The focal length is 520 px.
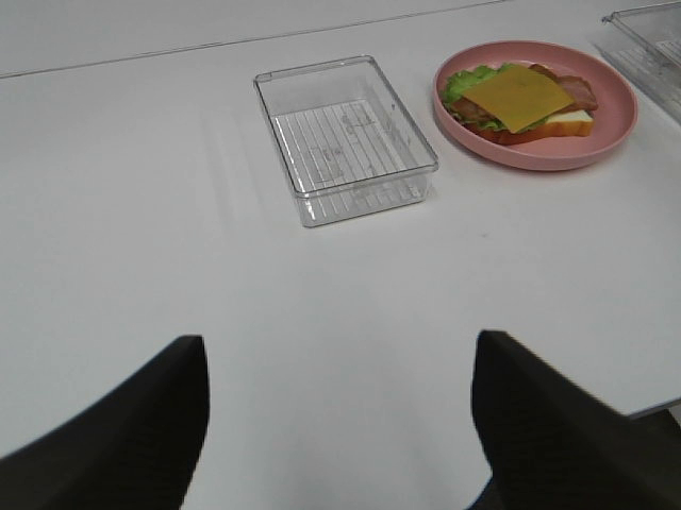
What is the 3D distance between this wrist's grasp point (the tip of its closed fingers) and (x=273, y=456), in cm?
25.8

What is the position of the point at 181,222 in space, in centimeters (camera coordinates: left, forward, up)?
(14.4, 48.3, 0.8)

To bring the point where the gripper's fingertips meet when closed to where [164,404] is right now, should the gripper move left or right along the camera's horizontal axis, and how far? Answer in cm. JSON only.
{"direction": "left", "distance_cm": 3.0}

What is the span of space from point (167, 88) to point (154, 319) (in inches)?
12.55

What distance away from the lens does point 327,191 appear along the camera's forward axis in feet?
1.459

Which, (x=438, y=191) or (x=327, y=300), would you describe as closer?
(x=327, y=300)

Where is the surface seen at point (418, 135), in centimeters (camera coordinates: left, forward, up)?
(-7.5, 49.0, 9.0)

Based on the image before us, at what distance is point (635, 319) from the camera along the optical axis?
1.361 ft

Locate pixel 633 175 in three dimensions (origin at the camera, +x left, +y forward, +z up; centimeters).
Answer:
(-29.0, 52.2, 5.5)

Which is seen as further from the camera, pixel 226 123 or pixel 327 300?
pixel 226 123

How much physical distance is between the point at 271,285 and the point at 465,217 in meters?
0.189

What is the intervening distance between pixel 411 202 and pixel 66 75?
0.450m

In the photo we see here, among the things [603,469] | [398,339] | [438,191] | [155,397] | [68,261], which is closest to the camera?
[603,469]

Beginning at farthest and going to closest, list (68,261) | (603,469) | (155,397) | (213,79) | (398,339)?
(213,79), (68,261), (398,339), (155,397), (603,469)

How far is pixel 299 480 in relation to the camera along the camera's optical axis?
13.27 inches

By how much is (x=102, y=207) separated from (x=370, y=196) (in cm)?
25.1

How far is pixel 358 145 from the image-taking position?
21.79 inches

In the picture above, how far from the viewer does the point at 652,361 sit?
391mm

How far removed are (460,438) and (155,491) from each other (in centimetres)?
30.2

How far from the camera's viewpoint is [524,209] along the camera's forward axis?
0.493m

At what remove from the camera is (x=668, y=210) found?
491mm

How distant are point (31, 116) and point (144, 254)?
25.9cm

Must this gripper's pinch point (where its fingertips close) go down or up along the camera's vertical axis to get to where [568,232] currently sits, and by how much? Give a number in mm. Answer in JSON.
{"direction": "up", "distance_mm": 31}

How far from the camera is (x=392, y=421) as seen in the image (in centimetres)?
36.2

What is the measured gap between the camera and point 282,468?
342 millimetres

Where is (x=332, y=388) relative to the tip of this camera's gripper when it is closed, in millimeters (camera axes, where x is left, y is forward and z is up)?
(4, 257, -81)

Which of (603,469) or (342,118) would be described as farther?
(342,118)
